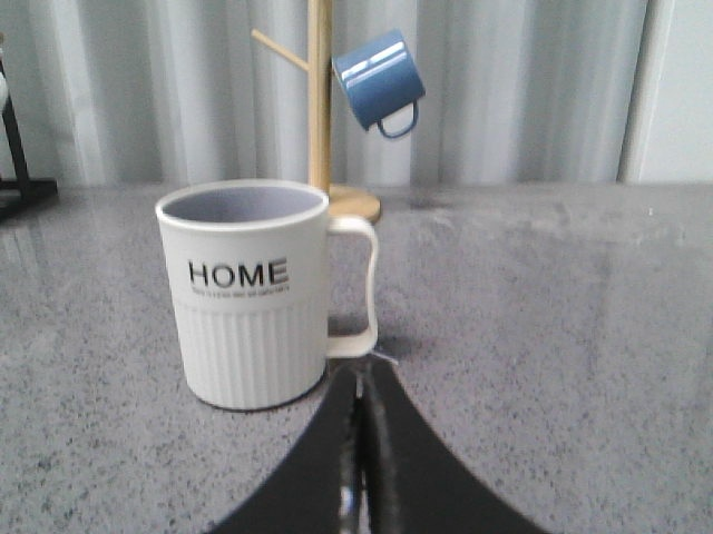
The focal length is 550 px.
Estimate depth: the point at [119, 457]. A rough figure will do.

245 millimeters.

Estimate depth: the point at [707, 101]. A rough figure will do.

657 millimeters.

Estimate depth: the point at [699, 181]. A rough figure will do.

696 millimeters.

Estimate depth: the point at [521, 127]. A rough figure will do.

687 millimeters.

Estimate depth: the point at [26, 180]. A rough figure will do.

601 millimeters.

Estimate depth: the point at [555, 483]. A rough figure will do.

230 millimeters.

